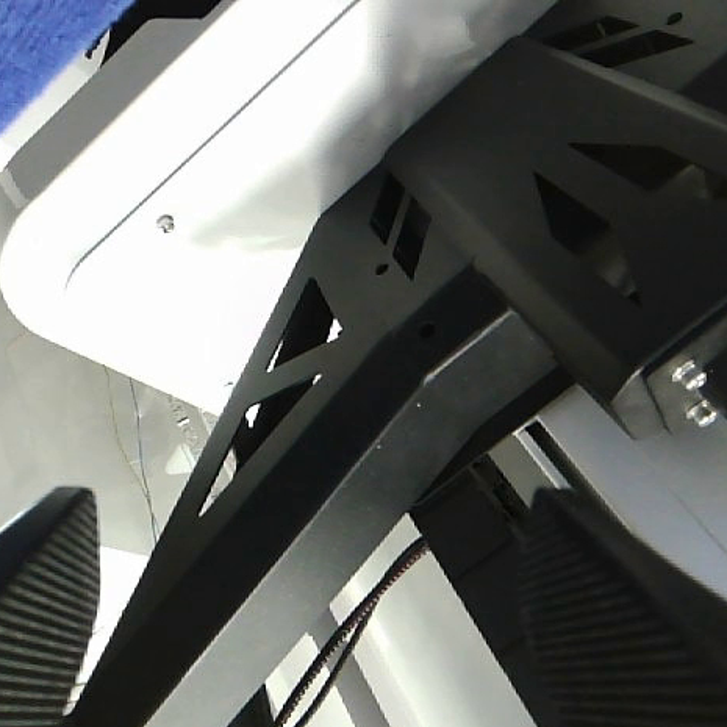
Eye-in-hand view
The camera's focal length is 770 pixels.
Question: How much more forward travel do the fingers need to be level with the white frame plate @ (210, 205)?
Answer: ~29.7 cm

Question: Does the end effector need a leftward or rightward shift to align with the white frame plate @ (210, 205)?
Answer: Left

